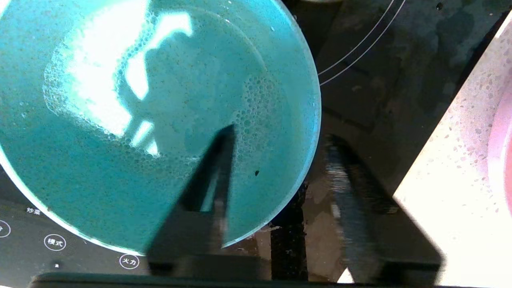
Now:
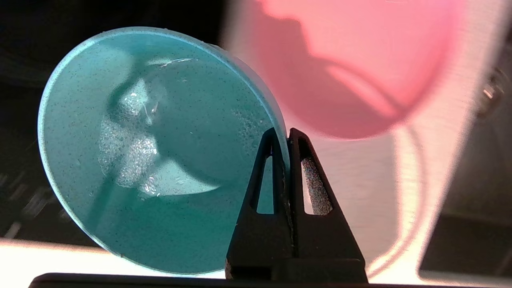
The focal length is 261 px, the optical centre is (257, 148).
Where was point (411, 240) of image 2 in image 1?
out of view
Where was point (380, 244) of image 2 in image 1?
out of view
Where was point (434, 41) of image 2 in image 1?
out of view
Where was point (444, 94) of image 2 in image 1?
out of view
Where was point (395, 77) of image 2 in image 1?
out of view
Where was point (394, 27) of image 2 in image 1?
out of view
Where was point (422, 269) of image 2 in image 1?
out of view
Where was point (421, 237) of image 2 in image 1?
out of view
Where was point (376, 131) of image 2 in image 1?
out of view
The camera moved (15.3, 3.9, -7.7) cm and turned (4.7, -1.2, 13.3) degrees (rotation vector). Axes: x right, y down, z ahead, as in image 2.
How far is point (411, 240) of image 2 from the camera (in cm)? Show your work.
Match in image 1: out of view, so can't triangulate
Depth ≈ 31.7 cm
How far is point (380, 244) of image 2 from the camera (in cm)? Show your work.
Match in image 1: out of view, so can't triangulate
Depth ≈ 31.0 cm
